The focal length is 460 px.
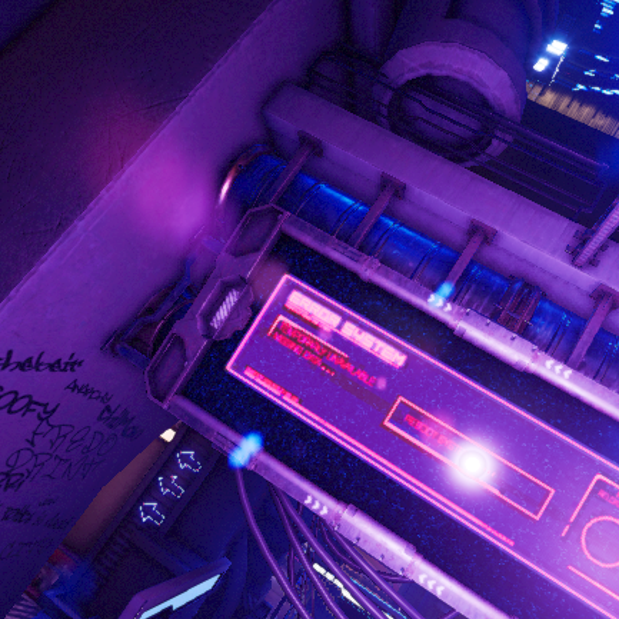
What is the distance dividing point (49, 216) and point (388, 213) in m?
4.93

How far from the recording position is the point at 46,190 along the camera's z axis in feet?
20.3

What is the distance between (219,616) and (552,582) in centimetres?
2088

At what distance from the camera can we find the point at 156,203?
271 inches

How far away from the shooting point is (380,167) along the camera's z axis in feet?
23.1

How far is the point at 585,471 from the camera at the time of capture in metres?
4.85

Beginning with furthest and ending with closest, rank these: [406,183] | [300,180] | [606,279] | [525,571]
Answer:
[300,180]
[406,183]
[606,279]
[525,571]

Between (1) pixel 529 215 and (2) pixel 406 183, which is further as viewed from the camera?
(2) pixel 406 183

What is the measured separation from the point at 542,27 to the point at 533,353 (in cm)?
636

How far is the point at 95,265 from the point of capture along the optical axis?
6469 mm

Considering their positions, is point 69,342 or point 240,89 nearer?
point 69,342

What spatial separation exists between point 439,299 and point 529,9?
232 inches

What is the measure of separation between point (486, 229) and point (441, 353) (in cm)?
210

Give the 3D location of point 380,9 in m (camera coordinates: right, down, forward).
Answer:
(1.32, -5.21, 8.63)

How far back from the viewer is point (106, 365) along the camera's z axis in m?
7.60

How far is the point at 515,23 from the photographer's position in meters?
7.79

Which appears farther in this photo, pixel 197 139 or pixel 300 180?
pixel 300 180

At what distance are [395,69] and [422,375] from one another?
16.9 ft

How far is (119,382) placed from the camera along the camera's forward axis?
8094 mm

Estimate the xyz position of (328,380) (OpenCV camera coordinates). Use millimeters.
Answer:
(261, 942, 5831)

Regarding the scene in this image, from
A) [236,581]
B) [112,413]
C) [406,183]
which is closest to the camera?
[406,183]

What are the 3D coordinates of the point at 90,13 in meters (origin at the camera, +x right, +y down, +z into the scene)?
(-2.98, -4.06, 7.29)

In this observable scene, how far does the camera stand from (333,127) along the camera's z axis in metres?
7.45
